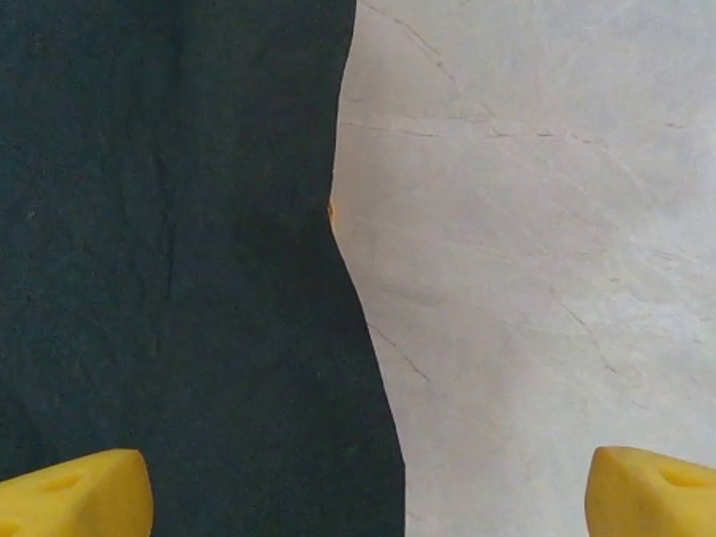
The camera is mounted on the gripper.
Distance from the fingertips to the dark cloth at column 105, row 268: 4.7 inches.
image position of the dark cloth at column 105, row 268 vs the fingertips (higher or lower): Higher.
